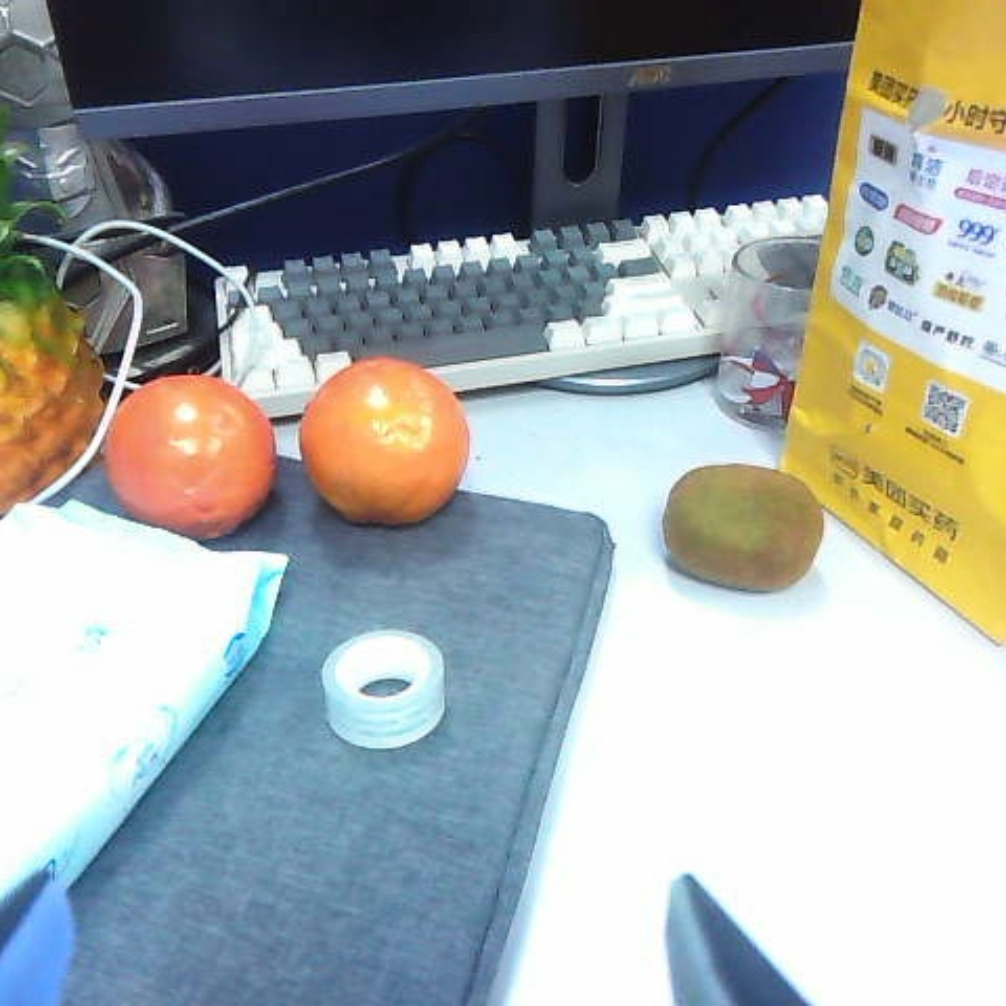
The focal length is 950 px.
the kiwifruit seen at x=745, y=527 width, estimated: 0.070 m
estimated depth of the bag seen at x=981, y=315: 0.373 m
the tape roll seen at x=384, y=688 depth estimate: 0.375 m
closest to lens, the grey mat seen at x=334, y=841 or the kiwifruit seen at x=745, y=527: The grey mat
